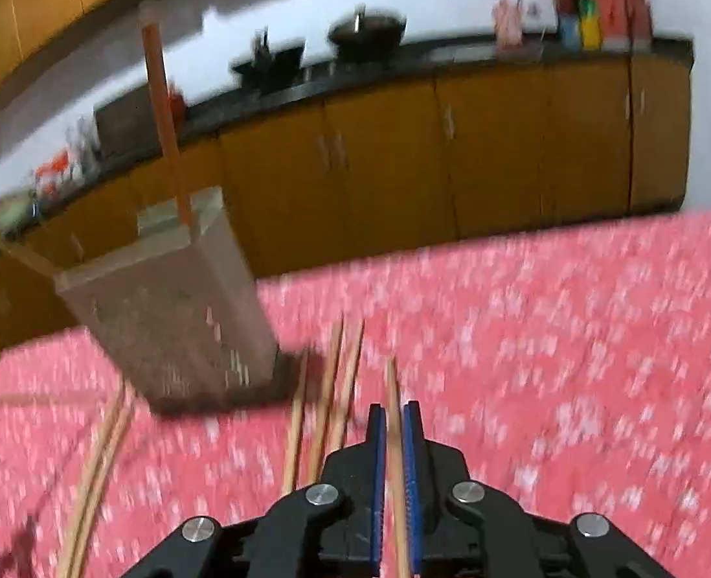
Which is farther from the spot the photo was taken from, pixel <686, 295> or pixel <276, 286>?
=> Pixel <276, 286>
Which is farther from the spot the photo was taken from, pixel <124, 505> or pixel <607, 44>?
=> Pixel <607, 44>
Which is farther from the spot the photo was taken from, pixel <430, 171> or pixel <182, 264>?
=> Pixel <430, 171>
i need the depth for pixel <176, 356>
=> 25 centimeters
